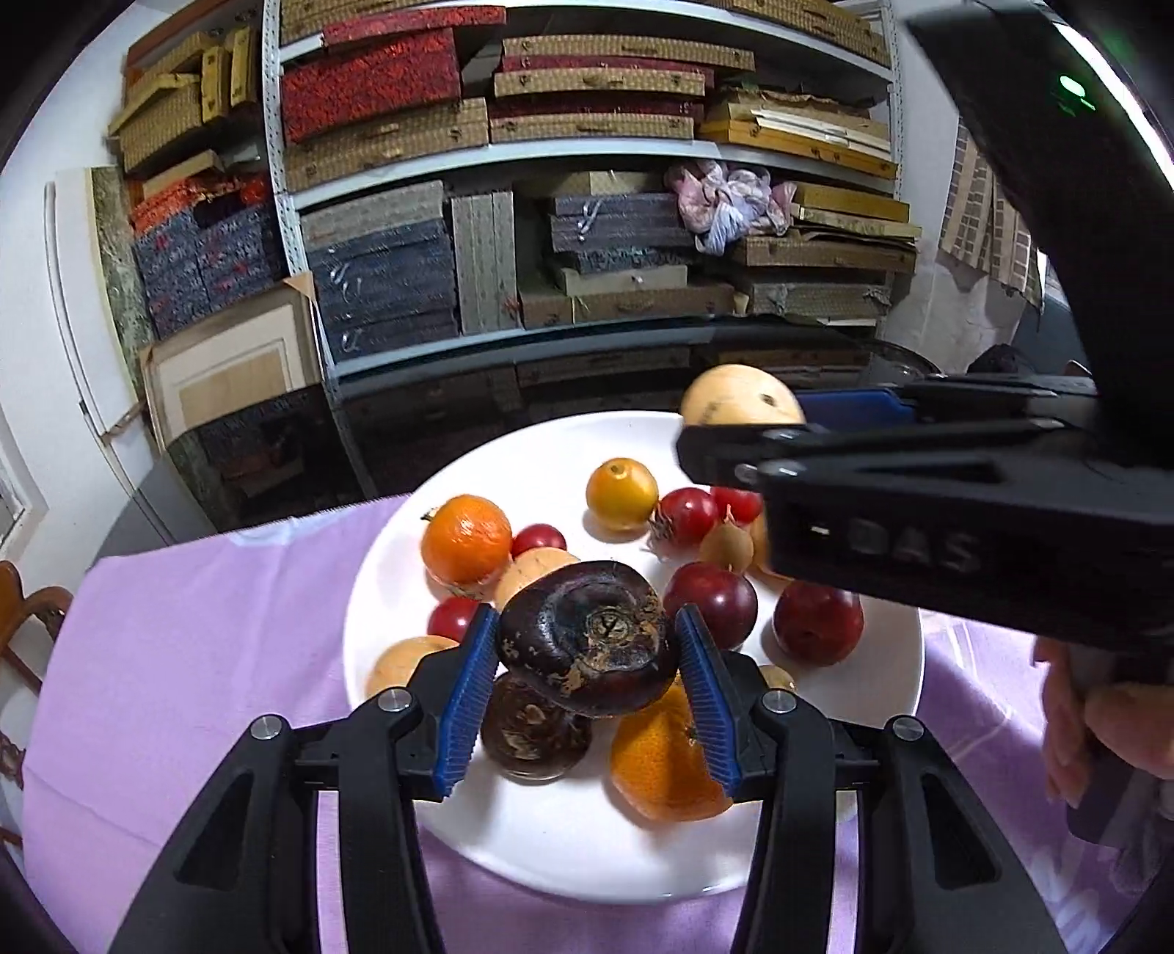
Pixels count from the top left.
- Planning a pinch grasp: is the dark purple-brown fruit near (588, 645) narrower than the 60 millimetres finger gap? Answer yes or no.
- Yes
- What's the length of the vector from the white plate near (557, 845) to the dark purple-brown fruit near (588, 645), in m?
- 0.079 metres
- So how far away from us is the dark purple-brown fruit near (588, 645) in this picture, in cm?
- 10.6 centimetres
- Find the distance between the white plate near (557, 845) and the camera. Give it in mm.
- 116 millimetres
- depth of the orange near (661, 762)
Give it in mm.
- 117 millimetres
